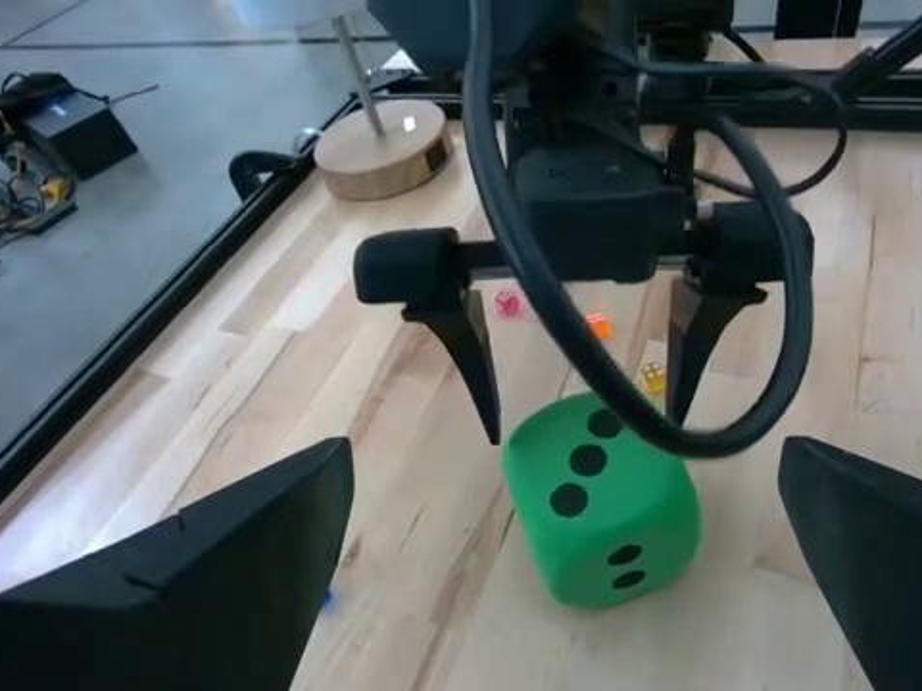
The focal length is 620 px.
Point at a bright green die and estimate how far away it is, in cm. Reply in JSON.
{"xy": [600, 503], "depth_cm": 27.1}
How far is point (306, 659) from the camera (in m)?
0.33
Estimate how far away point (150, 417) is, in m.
0.47
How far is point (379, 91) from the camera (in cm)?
74.3
